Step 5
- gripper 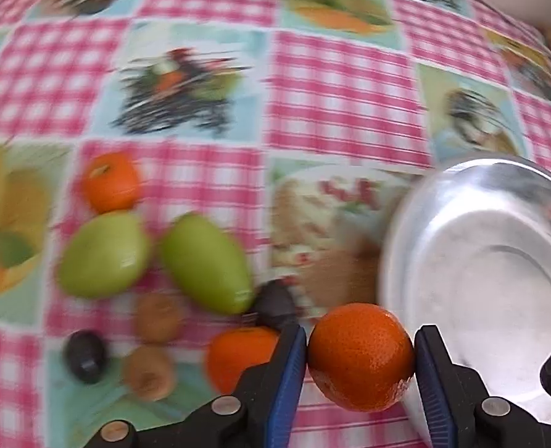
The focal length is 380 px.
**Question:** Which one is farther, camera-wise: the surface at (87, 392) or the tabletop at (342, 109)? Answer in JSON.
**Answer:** {"answer": "tabletop at (342, 109)"}

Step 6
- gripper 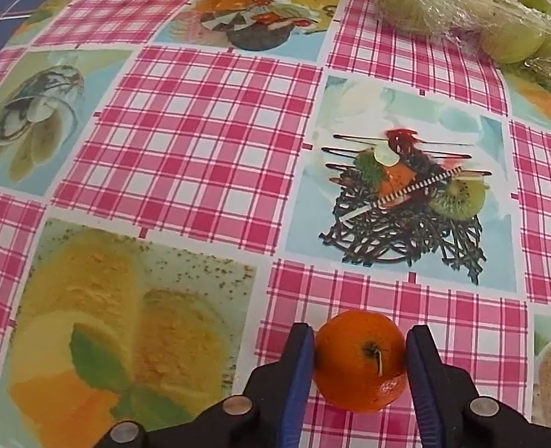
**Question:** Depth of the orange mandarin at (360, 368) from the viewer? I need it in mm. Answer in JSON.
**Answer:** {"answer_mm": 116}

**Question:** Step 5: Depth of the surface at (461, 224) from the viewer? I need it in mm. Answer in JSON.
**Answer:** {"answer_mm": 242}

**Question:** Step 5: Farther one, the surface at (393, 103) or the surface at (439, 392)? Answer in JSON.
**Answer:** {"answer": "surface at (393, 103)"}

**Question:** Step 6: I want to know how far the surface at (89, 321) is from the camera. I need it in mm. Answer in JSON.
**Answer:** {"answer_mm": 151}

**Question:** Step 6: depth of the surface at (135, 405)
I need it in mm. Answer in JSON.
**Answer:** {"answer_mm": 135}

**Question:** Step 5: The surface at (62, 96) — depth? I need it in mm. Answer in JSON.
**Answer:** {"answer_mm": 236}

